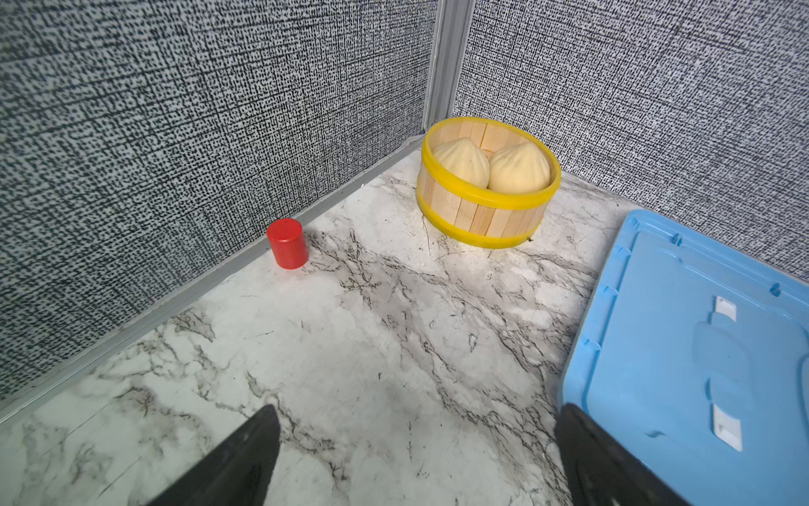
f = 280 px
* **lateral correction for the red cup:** left
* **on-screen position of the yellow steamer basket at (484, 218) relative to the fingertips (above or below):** above
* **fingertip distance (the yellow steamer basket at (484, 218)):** 232mm
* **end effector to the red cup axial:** 174mm
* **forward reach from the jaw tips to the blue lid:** 119mm
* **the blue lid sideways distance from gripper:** right: 243mm
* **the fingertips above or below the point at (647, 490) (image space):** above
